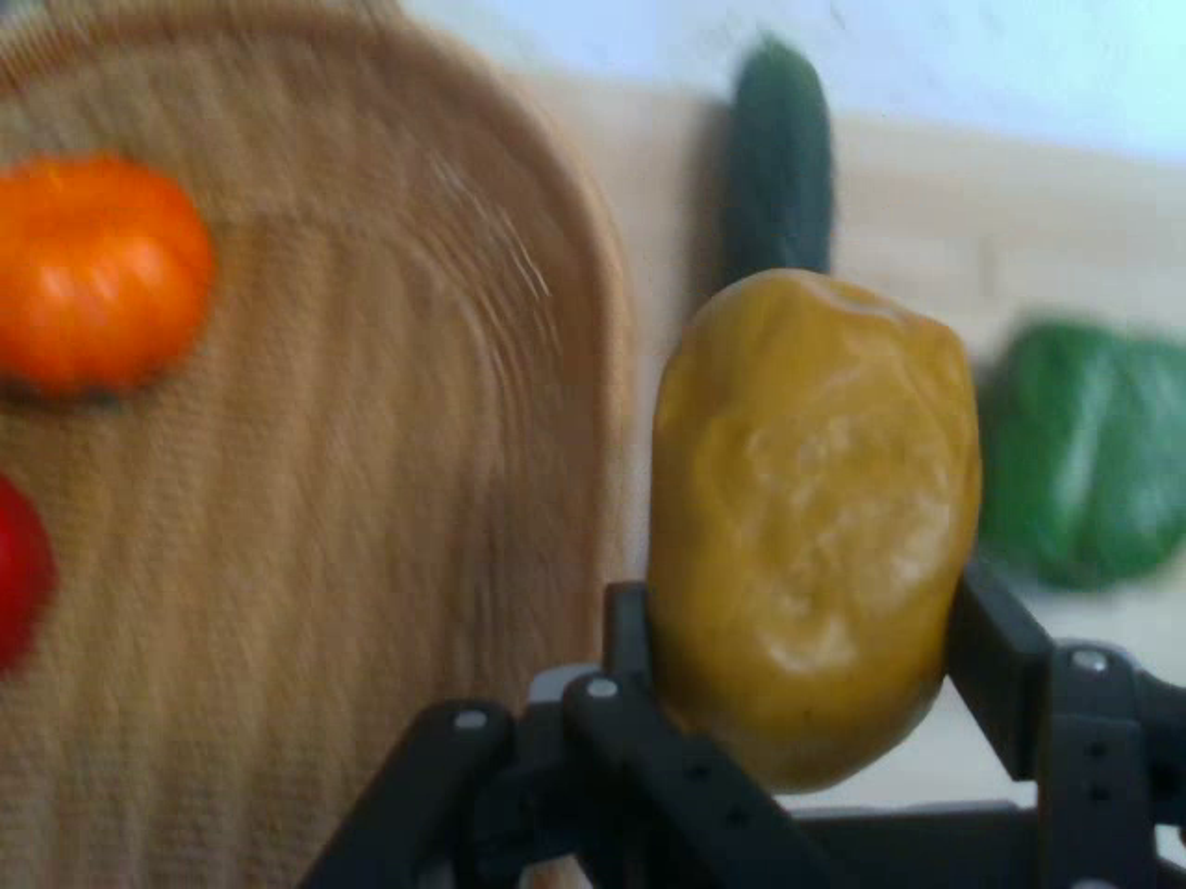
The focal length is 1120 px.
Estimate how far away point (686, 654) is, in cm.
15.7
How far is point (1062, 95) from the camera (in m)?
0.426
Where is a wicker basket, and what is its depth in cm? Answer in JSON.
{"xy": [347, 523], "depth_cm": 36.5}
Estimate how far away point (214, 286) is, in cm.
38.5
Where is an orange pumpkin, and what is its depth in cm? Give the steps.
Position in the image: (104, 241)
Edges: (107, 158), (107, 389)
Apparent size = 389 - 158 = 231 px
Actual size ≈ 7.4 cm
Distance from the camera = focal length · actual size / apparent size = 1120 · 7.4 / 231 = 35.9 cm
